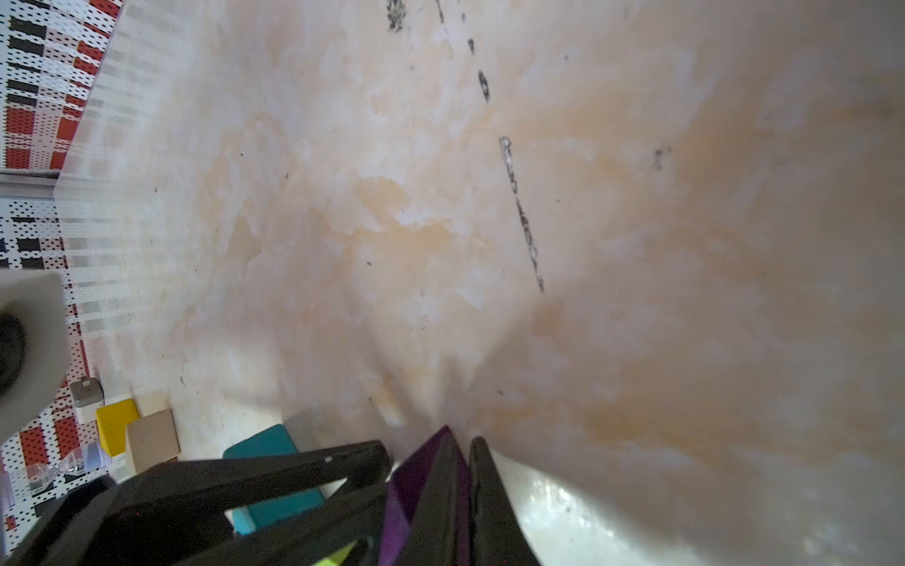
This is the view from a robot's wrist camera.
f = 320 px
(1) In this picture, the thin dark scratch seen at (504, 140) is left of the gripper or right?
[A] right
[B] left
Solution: A
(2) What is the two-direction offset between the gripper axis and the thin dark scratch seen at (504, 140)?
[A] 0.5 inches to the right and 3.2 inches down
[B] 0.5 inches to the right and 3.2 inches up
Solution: B
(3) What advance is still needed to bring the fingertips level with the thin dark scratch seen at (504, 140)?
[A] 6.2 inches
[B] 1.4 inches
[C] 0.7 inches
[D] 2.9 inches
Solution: B
